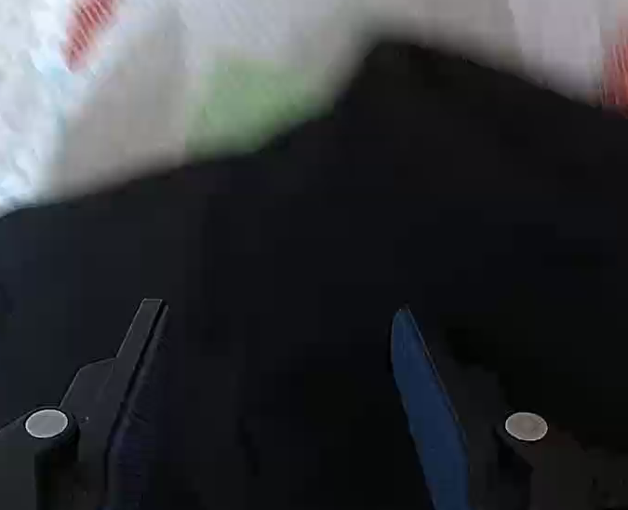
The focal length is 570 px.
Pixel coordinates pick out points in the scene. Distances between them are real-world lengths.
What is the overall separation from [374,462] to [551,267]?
0.230 feet

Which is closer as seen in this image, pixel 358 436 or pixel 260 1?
pixel 358 436

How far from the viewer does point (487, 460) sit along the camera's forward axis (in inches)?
3.17

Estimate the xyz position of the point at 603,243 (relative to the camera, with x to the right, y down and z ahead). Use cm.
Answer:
(7.2, -0.1, 12.9)

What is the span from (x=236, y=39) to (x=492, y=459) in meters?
0.220

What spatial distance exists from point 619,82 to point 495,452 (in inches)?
4.42

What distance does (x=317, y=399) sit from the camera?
0.537 ft

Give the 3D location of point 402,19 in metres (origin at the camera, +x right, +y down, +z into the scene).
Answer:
(0.032, -0.083, 0.189)

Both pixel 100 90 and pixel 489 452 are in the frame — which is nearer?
pixel 489 452

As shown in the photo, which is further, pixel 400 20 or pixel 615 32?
pixel 400 20

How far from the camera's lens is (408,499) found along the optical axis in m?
0.144

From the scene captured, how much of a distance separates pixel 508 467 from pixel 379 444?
0.246 ft

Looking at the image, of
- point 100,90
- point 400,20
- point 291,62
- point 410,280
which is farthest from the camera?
point 100,90

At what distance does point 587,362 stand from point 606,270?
23 mm

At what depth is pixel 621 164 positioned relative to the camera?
13.0 cm

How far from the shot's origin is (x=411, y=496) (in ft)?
0.474

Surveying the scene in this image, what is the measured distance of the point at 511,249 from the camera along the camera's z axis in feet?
0.461

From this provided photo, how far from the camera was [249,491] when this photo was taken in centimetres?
16.7

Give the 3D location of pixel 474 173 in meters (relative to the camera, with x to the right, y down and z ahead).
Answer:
(0.043, -0.021, 0.147)

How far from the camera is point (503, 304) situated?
14.0 cm

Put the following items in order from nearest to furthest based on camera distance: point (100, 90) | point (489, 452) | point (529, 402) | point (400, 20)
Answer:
point (489, 452)
point (529, 402)
point (400, 20)
point (100, 90)

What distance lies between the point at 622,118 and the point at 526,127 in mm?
27

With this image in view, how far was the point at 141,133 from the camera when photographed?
0.919 ft
